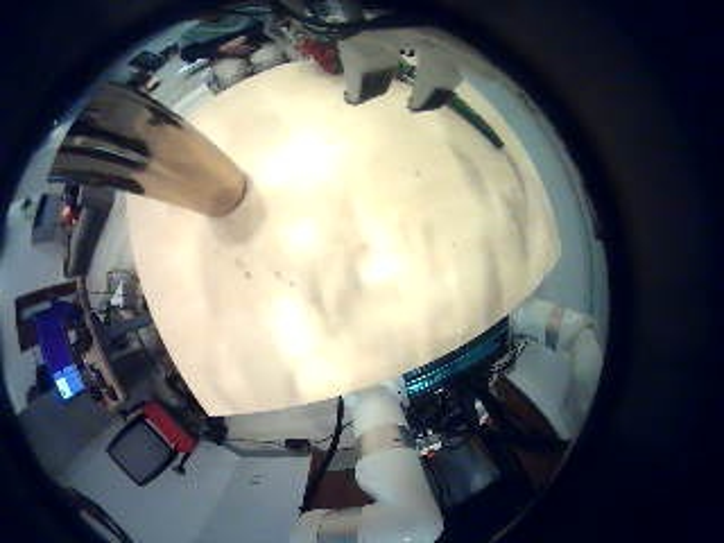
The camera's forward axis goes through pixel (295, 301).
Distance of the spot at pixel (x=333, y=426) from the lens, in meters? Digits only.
1.145
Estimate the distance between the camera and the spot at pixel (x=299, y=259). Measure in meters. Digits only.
0.259
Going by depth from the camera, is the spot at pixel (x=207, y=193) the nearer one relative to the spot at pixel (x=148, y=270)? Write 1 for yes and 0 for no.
1
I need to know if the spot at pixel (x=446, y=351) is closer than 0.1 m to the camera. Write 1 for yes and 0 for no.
0
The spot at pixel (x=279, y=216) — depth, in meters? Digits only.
0.252
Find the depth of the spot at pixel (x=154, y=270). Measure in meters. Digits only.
0.317
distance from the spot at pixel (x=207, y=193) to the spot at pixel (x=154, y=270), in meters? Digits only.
0.262
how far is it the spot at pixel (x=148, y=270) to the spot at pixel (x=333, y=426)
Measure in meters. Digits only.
1.506
